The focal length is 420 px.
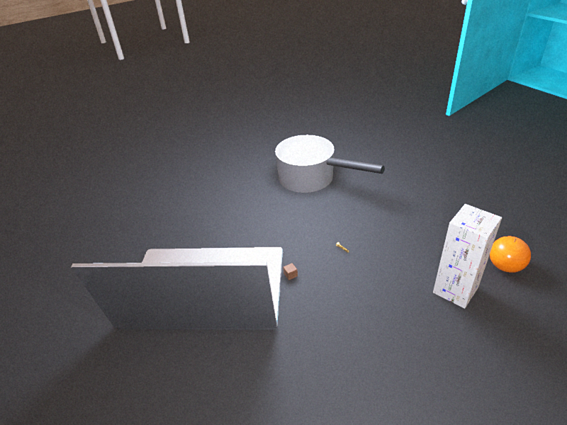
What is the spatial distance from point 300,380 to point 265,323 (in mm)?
129

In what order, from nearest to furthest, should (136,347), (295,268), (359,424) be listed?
1. (359,424)
2. (136,347)
3. (295,268)

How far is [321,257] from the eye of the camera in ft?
3.328

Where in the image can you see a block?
(290, 271)

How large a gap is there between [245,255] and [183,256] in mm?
152

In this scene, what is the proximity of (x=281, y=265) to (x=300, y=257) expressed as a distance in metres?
0.055

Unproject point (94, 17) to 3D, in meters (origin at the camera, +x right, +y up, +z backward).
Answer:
(-1.083, 1.120, -2.418)

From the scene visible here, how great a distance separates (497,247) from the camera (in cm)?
91.9

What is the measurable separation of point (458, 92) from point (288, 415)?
1239mm

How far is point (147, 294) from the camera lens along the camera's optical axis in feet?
2.578

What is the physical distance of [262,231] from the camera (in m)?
1.103

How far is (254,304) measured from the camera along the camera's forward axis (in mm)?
795

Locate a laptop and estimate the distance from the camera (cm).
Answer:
(189,289), 76.8 cm

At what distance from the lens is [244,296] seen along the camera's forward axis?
77.7 cm

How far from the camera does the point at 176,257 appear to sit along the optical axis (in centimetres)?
103.1

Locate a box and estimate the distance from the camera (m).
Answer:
(466,254), 0.798 m

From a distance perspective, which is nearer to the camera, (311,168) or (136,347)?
(136,347)

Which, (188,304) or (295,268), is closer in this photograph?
(188,304)

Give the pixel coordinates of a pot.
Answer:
(311,154)

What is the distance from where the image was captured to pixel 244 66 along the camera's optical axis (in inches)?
80.83

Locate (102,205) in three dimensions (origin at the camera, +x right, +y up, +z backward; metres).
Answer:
(-0.531, 0.020, -1.238)
